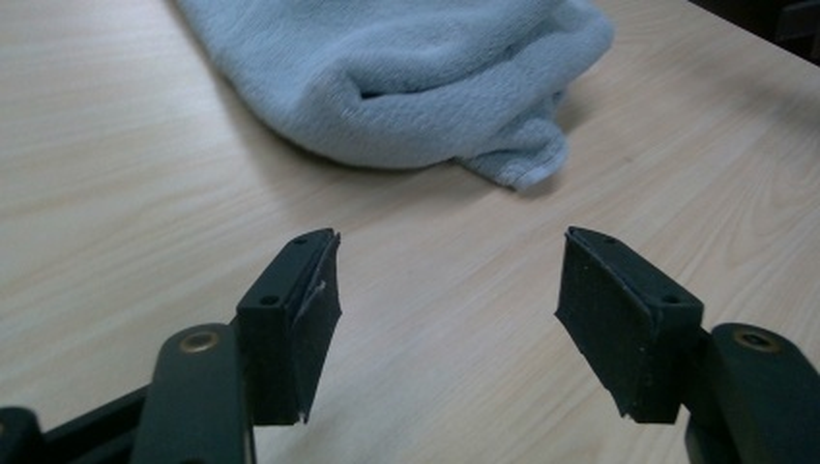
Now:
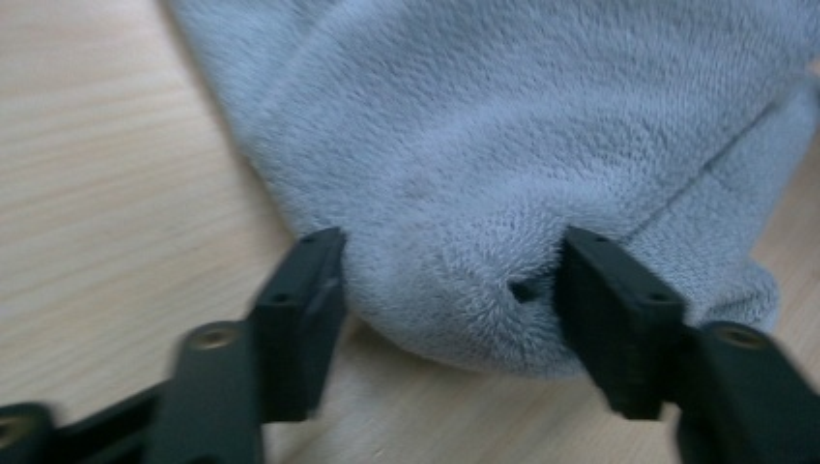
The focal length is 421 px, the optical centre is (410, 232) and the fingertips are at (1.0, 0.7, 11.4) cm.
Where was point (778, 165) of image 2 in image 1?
[553, 57]
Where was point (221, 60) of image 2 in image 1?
[204, 15]
